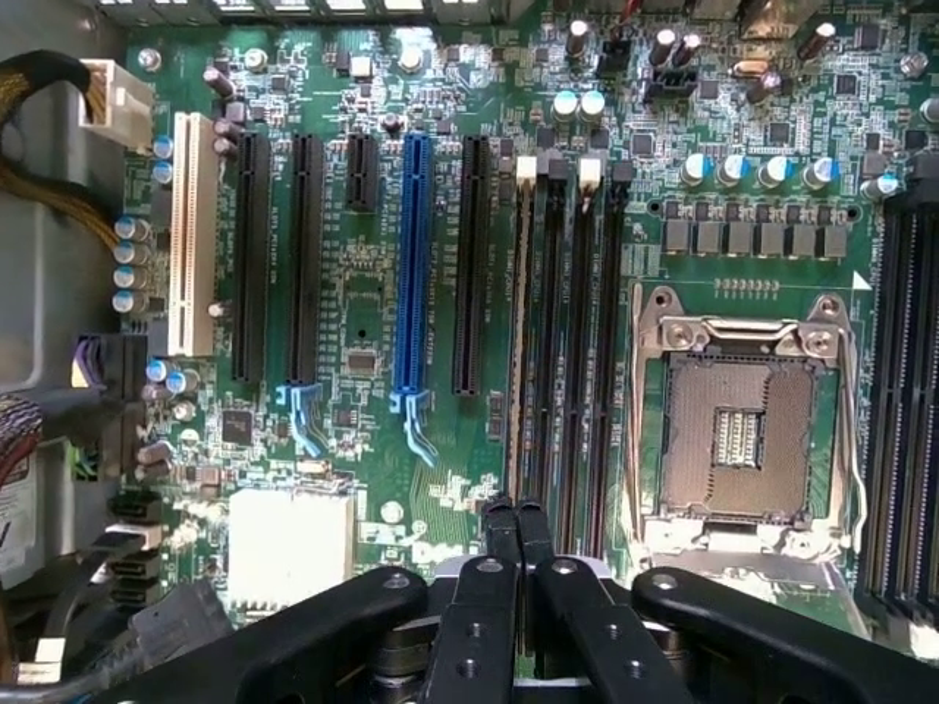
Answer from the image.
Query: Depth reading at the empty CPU socket at (734, 427)?
(1) 37.8 cm
(2) 20.0 cm
Result: 2
Query: What's the grasp width for the empty CPU socket at (734, 427)?
(1) 2.3 cm
(2) 4.8 cm
Result: 2
